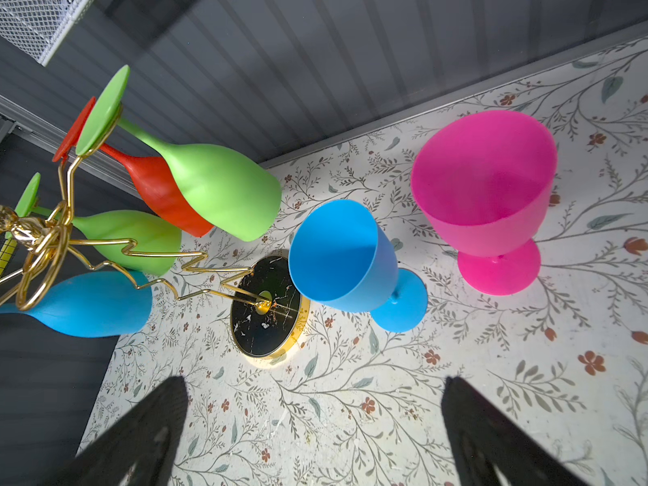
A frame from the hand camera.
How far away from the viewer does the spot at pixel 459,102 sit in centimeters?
Estimated at 40.3 cm.
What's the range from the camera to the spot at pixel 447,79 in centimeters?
Approximately 42.0 cm.
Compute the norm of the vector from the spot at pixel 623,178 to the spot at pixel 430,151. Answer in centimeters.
Roughly 21.6 cm in a straight line.
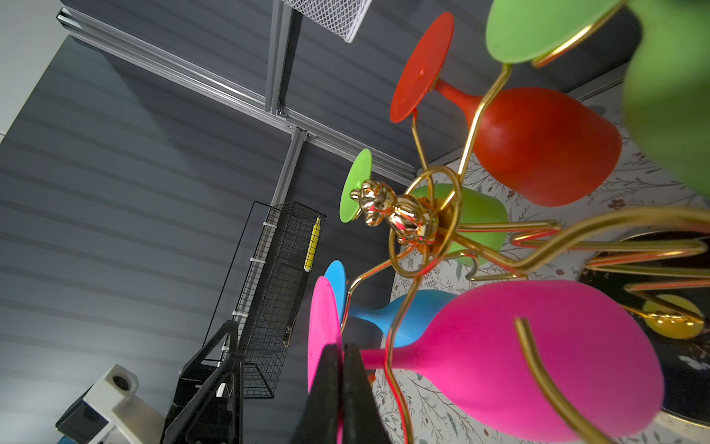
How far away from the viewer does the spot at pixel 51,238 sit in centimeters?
Estimated at 48.7 cm.
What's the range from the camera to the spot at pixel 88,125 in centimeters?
Approximately 52.9 cm.
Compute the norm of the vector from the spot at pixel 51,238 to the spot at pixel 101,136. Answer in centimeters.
Roughly 23.0 cm in a straight line.
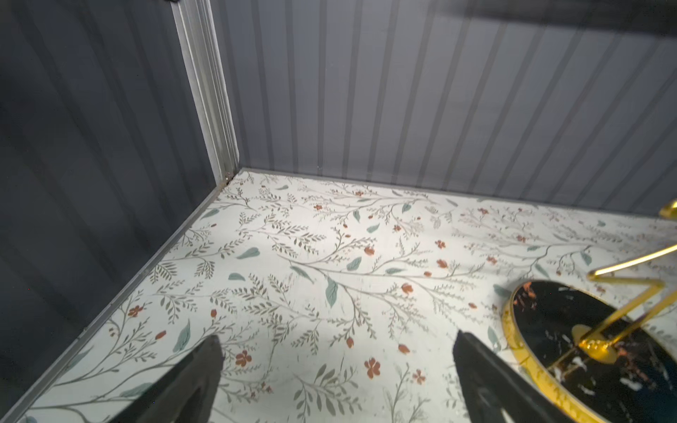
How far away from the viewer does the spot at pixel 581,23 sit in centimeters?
Estimated at 35.5 cm.
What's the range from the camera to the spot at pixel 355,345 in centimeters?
Approximately 25.0 cm.
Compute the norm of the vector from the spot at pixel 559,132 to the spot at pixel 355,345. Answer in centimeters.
Roughly 51.7 cm in a straight line.
